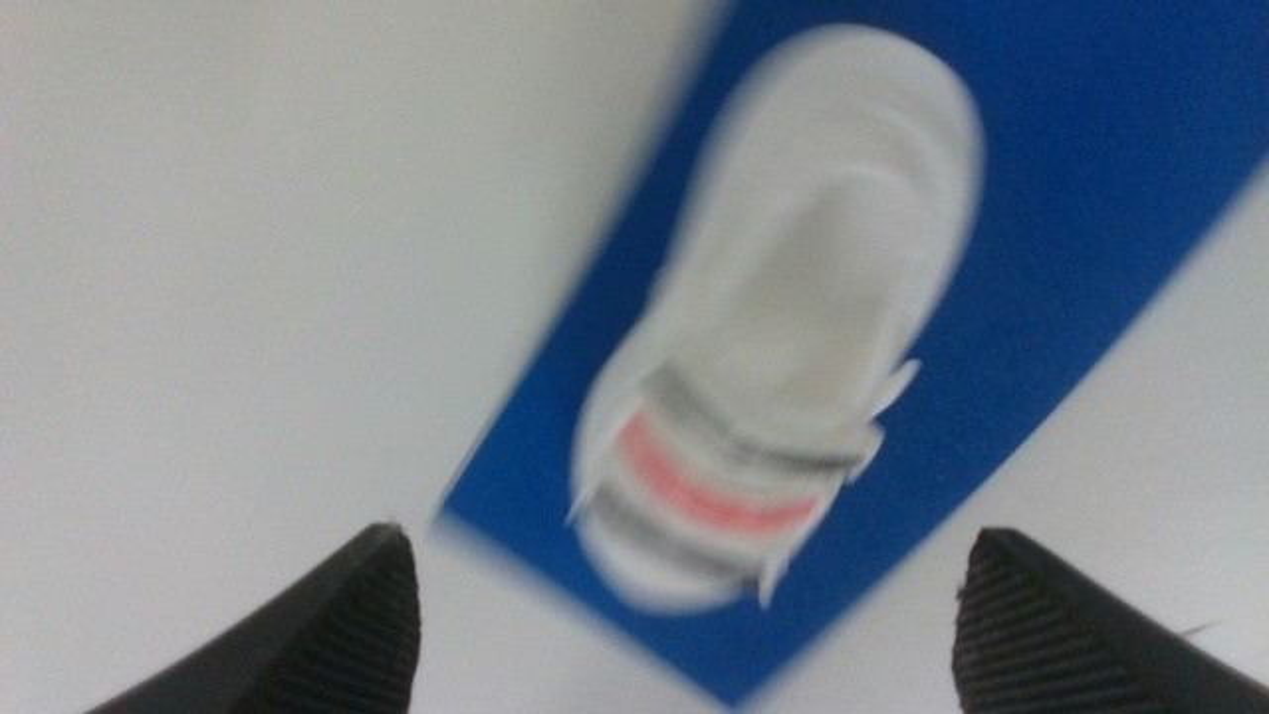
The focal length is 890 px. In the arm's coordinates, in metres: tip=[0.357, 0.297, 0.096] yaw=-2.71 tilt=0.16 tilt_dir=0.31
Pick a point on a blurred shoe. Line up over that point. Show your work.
Blurred shoe: at (796, 316)
Spot straight below the gripper: (722, 386)
Error right in the image ≈ 0.016 m
Error up in the image ≈ 0.017 m
Image right, in the arm's axes = (cos(yaw), sin(yaw)) = (cos(-2.71), sin(-2.71)) = (-0.908, -0.418)
Image up, in the arm's axes = (-sin(yaw), cos(yaw)) = (0.418, -0.908)
Move = error right × image right + error up × image up = 0.016 × (-0.908, -0.418) + 0.017 × (0.418, -0.908) = (-0.007, -0.022) m
Target = tip + move = (0.357, 0.297) + (-0.007, -0.022) = (0.350, 0.275) m
Distance to move = √((-0.007)² + (-0.022)²) = 0.023 m
Lined up already (within 0.02 m)? 0.023 ≥ 0.02, so no
